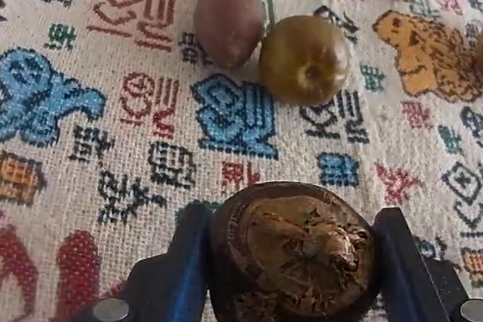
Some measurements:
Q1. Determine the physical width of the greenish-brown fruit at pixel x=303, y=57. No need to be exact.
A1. 5 cm

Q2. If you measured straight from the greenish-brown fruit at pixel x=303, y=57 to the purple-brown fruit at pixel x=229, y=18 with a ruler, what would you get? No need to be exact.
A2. 4 cm

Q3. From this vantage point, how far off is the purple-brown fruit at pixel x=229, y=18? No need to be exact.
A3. 25 cm

